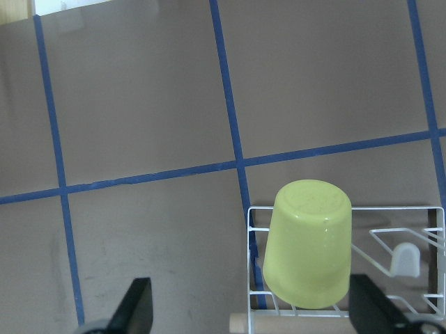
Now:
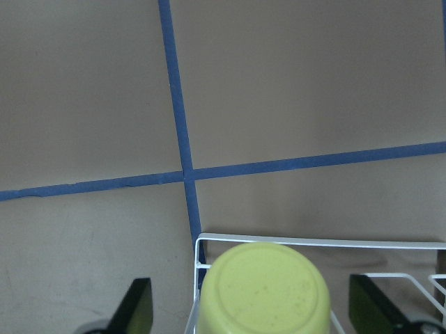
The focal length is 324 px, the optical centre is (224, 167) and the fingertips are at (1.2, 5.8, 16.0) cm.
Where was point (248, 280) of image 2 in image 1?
[303, 195]
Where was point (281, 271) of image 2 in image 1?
[321, 190]
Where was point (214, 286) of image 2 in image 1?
[283, 197]
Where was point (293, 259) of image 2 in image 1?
[327, 185]
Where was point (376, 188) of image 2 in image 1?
[378, 167]
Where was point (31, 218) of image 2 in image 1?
[123, 200]
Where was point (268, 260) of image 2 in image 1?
[313, 186]
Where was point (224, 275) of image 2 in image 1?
[288, 193]
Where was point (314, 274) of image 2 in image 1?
[341, 191]
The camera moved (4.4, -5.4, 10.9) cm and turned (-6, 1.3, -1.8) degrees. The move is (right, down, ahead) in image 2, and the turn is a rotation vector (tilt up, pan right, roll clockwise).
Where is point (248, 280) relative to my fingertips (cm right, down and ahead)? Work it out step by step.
Same point in image 1: (303, 195)
Lens distortion: small
With the camera's turn undone = (303, 195) rotated by (6, -1.3, 1.8) degrees = (295, 163)
Parallax in y = 163 - 280 = -117 px
Pixels from centre = 163 - 167 = -4 px
Depth = (focal length * move down - pixels from centre * move ahead) / parallax = (324 * (-5.4) - (-4) * 10.9) / (-117) = (-1749.6 - (-43.6)) / (-117) = -1706 / (-117) = 14.6 cm
Right of the camera = (x - centre x) * depth / focal length = (248 - 224) * 14.6 / 324 = 1.1 cm
Down from the camera = (y - centre y) * depth / focal length = (280 - 167) * 14.6 / 324 = 5.1 cm
Offset = (right, down, depth) - fingertips = (1.1, 5.1, 14.6) - (1.2, 5.8, 16.0) = (-0.1, -0.7, -1.4) cm
Would the fingertips close on that exact spot? yes
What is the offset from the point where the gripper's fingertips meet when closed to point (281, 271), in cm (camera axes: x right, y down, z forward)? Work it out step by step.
Same point in image 1: (321, 190)
Lens distortion: small
With the camera's turn undone = (321, 190) rotated by (6, -1.3, 1.8) degrees = (313, 159)
Parallax in y = 159 - 271 = -112 px
Pixels from centre = 159 - 167 = -8 px
Depth = (focal length * move down - pixels from centre * move ahead) / parallax = (324 * (-5.4) - (-8) * 10.9) / (-112) = (-1749.6 - (-87.2)) / (-112) = -1662.4 / (-112) = 14.8 cm
Right of the camera = (x - centre x) * depth / focal length = (281 - 224) * 14.8 / 324 = 2.6 cm
Down from the camera = (y - centre y) * depth / focal length = (271 - 167) * 14.8 / 324 = 4.8 cm
Offset = (right, down, depth) - fingertips = (2.6, 4.8, 14.8) - (1.2, 5.8, 16.0) = (1.4, -1.0, -1.2) cm
Would the fingertips close on that exact spot? maybe
